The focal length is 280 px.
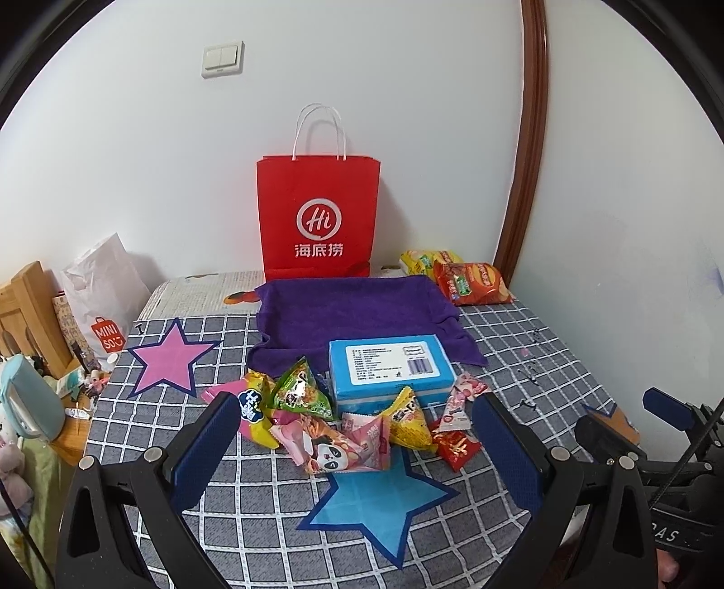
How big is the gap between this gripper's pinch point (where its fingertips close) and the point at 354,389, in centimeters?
19.4

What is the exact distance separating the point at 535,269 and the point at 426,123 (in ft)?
1.681

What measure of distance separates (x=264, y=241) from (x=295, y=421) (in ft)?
1.167

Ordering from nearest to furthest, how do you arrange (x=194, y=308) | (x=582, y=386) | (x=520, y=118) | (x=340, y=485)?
(x=340, y=485), (x=582, y=386), (x=194, y=308), (x=520, y=118)

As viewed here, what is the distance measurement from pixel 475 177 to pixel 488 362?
0.506 metres

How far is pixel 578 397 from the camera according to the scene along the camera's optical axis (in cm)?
36.6

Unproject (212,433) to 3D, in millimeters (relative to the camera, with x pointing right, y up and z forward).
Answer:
(-50, -41, 80)

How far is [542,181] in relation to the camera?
23.55 inches

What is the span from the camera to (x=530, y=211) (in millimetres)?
674

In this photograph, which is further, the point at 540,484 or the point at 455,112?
the point at 455,112

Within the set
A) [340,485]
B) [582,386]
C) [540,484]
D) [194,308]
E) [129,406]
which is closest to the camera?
[540,484]

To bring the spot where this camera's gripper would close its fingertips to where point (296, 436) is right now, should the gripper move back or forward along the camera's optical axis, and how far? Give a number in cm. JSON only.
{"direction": "forward", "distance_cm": 14.8}

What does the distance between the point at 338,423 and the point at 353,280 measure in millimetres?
311

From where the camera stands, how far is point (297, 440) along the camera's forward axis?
0.276m

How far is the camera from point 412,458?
0.976ft

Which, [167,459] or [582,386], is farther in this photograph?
[582,386]

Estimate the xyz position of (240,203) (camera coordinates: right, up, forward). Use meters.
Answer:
(-0.262, 0.248, 0.550)

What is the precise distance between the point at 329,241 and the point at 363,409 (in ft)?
1.095

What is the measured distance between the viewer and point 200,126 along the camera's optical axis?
1.374 ft

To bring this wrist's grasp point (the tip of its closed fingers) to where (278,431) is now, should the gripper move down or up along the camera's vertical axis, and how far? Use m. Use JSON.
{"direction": "down", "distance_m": 0.095}

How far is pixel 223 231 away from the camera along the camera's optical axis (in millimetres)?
575

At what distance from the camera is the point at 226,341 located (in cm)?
43.2

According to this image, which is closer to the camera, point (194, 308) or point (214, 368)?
point (214, 368)

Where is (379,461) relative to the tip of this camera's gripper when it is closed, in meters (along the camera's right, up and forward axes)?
(0.025, -0.123, 0.139)

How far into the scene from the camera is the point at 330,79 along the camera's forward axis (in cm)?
43.1

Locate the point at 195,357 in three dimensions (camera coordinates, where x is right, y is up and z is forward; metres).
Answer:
(-0.263, -0.070, 0.396)

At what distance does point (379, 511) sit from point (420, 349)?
0.709 ft
